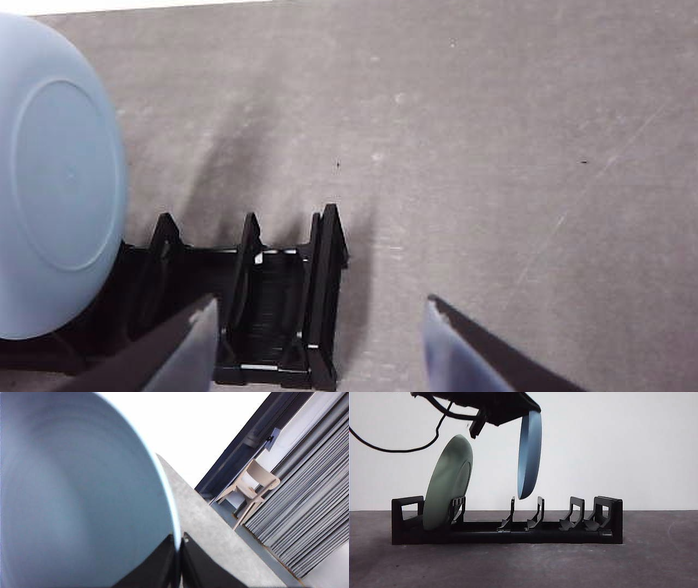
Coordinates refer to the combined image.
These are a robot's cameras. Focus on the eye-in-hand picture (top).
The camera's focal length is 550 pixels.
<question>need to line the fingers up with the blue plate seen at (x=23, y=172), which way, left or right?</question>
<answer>left</answer>
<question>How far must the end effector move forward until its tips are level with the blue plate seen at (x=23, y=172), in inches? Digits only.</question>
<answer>7.4</answer>
